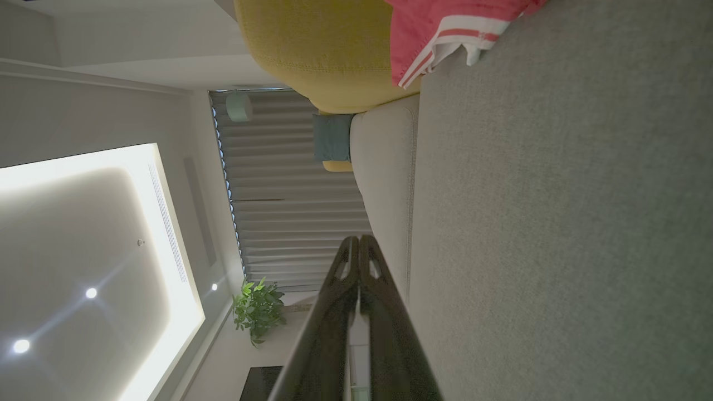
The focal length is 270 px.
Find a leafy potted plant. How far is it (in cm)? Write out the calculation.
Pixel: (258, 304)
Edges: (236, 326), (278, 291)
Size in the image = √((278 − 236)² + (326 − 291)²) = 55 px
Physical size ≈ 69.0 cm
Distance from the camera = focal length × physical size ÷ size in the image = 270 × 69.0 ÷ 55 = 338.7 cm
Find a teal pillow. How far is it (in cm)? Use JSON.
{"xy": [332, 126], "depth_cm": 271.4}
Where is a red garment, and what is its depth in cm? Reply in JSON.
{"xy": [461, 28], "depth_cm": 16.3}
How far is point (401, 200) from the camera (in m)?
0.665
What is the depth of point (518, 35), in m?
0.160
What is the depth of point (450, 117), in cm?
25.7
